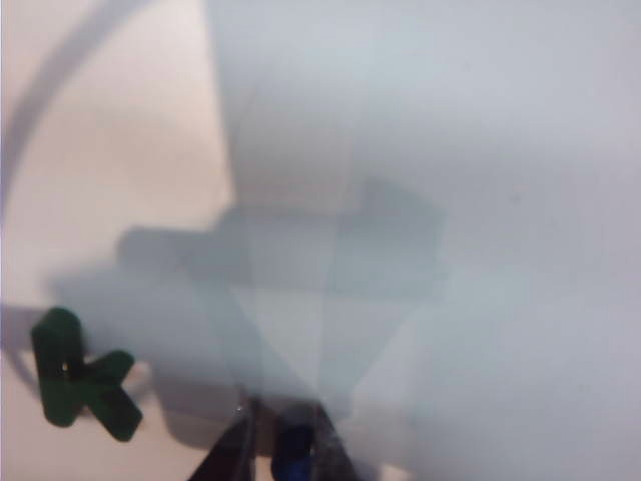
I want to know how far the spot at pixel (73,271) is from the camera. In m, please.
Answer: 0.088
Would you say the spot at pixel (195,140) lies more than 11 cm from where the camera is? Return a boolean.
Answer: false
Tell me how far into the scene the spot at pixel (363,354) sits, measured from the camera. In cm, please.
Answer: 9.1
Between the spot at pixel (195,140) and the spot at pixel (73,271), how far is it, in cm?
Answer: 3.9
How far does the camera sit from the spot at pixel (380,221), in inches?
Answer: 3.0
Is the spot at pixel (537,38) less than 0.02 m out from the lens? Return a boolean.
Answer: false
